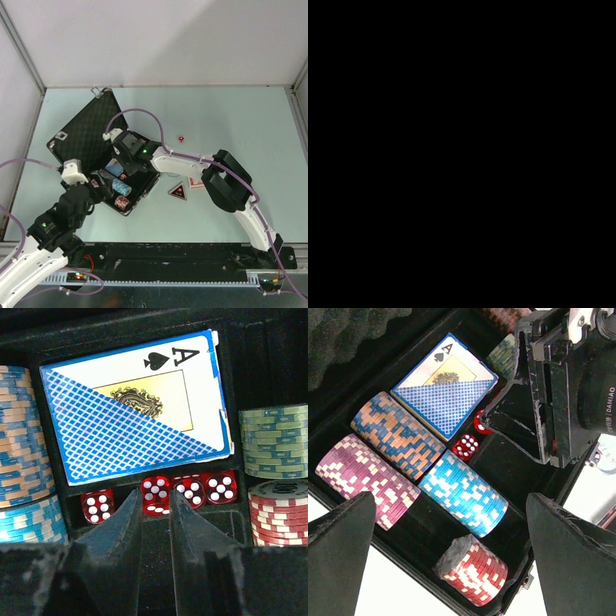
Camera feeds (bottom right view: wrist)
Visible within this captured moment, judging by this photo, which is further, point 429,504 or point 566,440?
point 429,504

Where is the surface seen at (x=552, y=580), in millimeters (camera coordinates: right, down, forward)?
(33, 43, 113)

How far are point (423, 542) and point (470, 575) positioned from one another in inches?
2.05

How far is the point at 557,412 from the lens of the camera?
0.602ft

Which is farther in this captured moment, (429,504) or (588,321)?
(429,504)

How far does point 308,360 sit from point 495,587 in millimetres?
208

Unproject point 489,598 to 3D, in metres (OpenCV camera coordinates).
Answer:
(0.020, 0.101, 0.228)

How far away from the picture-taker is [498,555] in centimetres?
26.4

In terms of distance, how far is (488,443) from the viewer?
29.4cm

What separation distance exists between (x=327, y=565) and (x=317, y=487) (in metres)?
0.132

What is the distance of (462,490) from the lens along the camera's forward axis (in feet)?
0.783

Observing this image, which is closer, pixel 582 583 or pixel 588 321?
pixel 582 583

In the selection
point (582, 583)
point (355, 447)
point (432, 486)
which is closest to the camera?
point (582, 583)

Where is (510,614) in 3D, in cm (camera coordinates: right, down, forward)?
(4.4, 13.8, 28.1)

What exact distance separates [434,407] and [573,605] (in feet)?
0.679

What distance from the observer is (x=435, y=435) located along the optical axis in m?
0.269

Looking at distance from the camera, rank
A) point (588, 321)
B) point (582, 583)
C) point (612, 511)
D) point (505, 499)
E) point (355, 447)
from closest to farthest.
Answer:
point (582, 583)
point (588, 321)
point (355, 447)
point (505, 499)
point (612, 511)

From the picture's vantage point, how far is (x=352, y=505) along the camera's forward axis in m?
0.120

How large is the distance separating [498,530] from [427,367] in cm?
15.8

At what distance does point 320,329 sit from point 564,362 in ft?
0.516

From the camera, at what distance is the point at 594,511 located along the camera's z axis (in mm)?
352

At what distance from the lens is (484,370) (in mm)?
302

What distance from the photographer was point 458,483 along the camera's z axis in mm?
239
